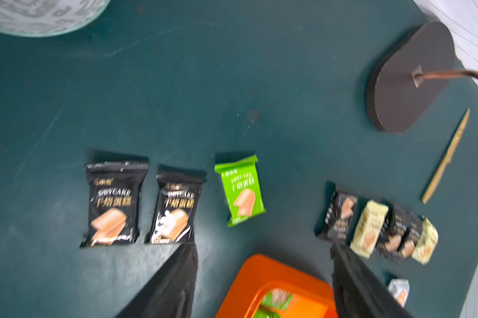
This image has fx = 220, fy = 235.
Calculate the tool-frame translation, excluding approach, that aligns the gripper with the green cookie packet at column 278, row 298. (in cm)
1.8 to the right; 23.2 down
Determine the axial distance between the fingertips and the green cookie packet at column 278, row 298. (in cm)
10.9
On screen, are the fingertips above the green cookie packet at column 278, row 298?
yes
